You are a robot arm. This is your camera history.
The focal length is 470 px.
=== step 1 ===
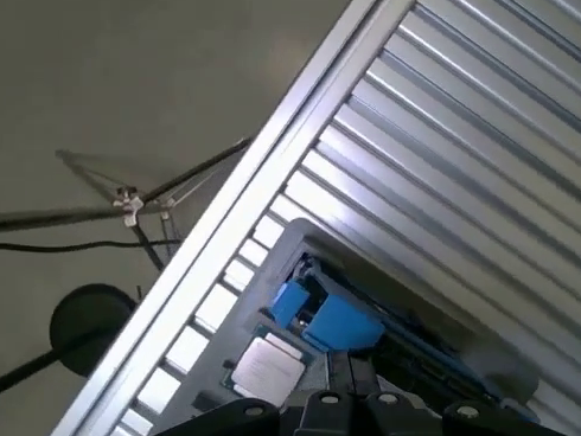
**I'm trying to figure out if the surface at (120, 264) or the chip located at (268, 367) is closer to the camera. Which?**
the chip located at (268, 367)

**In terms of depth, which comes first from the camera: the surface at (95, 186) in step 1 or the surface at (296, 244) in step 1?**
the surface at (296, 244) in step 1

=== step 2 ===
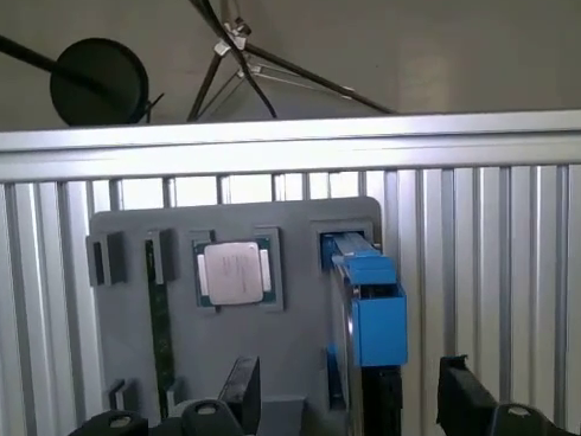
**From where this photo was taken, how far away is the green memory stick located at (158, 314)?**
32.6 cm

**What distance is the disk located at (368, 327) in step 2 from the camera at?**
17.7 cm

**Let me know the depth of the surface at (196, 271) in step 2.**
32.8 cm

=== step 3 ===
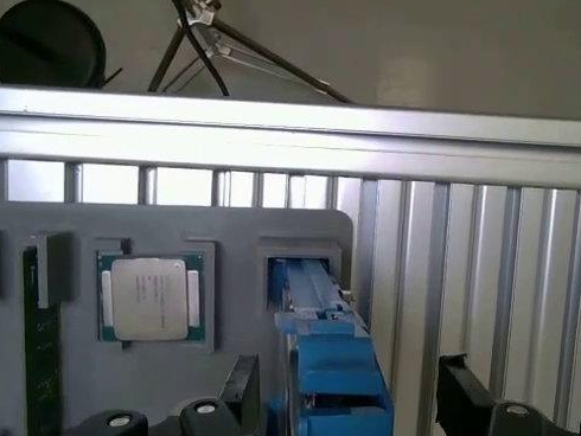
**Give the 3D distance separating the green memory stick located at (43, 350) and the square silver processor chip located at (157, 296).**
6.4 cm

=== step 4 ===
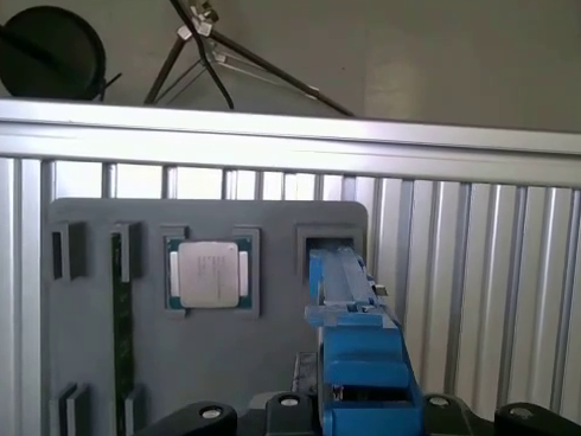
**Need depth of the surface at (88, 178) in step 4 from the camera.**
31.4 cm

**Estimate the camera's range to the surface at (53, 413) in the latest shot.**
28.9 cm

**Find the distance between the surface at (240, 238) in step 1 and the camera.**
34.9 cm

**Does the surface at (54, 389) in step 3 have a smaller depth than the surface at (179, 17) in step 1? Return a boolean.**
true

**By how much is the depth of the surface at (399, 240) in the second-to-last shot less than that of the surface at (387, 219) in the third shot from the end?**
7.4 cm

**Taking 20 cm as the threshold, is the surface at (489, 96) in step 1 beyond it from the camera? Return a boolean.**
true

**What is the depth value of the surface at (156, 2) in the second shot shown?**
115.2 cm

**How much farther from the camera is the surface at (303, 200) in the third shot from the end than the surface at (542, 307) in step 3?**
6.8 cm

